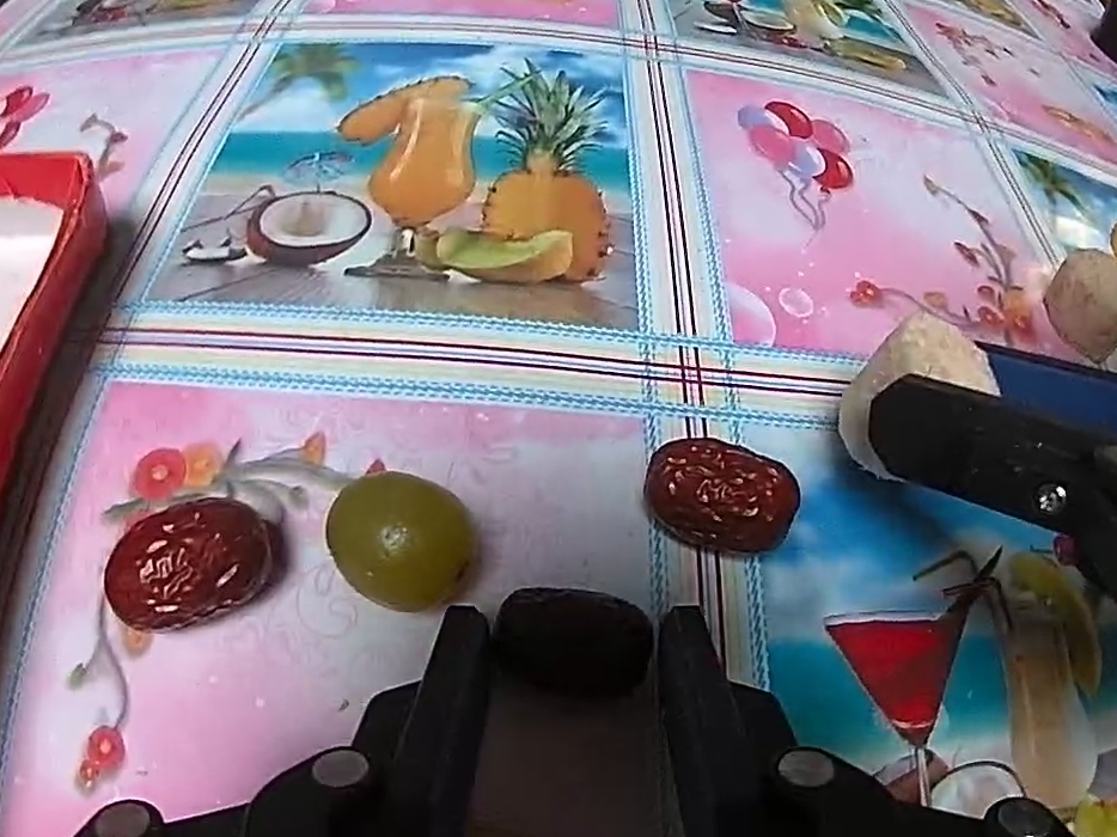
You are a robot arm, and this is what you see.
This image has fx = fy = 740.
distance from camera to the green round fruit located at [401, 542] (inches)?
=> 4.7 inches
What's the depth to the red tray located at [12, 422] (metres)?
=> 0.119 metres
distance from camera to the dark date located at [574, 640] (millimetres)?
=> 119 millimetres
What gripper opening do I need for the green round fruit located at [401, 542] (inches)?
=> 1.1 inches
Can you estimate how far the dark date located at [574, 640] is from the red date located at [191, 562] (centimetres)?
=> 6.7 centimetres
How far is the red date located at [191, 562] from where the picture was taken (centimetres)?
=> 11.3 centimetres
